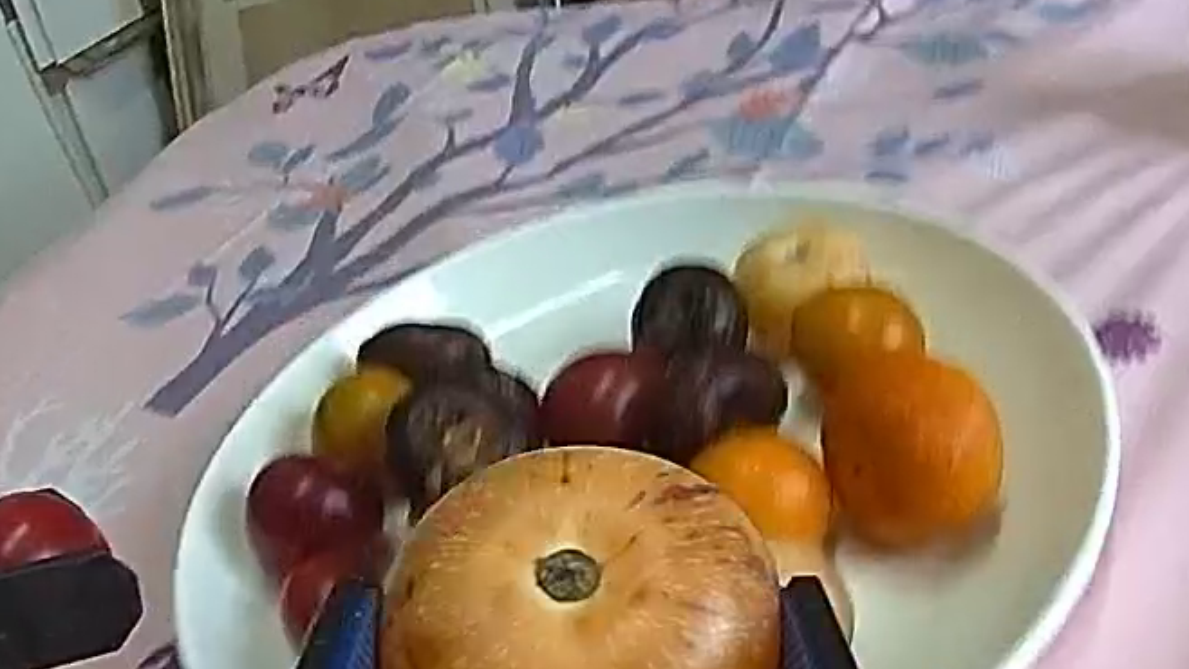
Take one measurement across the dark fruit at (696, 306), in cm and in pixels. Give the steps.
True size: about 3.3 cm
Endpoints: (634, 315), (743, 301)
Apparent size = sqrt((743 - 634)^2 + (315 - 301)^2) = 110 px
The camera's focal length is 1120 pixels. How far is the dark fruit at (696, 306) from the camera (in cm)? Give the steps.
Distance from the camera = focal length * true size / apparent size = 1120 * 3.3 / 110 = 33.6 cm
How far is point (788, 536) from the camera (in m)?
0.254
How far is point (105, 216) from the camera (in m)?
0.640
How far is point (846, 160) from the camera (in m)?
0.470
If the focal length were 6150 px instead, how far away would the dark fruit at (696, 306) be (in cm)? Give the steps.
Distance from the camera = focal length * true size / apparent size = 6150 * 3.3 / 110 = 184.5 cm
